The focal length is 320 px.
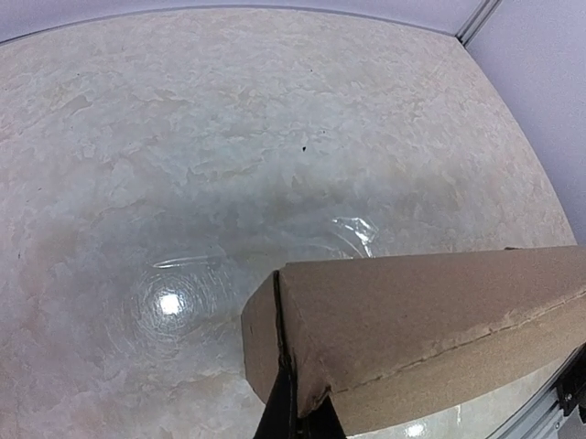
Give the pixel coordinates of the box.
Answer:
[430, 311]

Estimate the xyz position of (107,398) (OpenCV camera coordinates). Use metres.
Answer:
(-0.156, 0.149, 0.211)

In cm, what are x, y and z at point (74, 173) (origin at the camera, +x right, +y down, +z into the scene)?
(-22.7, -4.9, 28.0)

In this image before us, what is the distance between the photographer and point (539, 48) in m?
0.498

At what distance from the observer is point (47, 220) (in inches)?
9.98

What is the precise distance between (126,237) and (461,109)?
54.1cm

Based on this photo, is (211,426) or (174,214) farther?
(174,214)

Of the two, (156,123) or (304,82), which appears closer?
(156,123)

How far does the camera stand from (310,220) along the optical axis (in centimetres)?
32.7

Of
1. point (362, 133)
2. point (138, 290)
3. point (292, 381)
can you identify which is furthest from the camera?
point (362, 133)

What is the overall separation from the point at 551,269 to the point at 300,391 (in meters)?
0.147

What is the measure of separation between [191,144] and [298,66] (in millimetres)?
203

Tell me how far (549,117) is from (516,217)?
0.320 meters

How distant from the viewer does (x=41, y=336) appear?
21.3 centimetres

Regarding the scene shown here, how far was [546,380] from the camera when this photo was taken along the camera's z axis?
32.2 cm

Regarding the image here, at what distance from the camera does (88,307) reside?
23.7 centimetres

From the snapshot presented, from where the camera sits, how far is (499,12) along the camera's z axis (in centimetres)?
56.1

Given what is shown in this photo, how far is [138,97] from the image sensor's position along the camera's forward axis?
13.20 inches
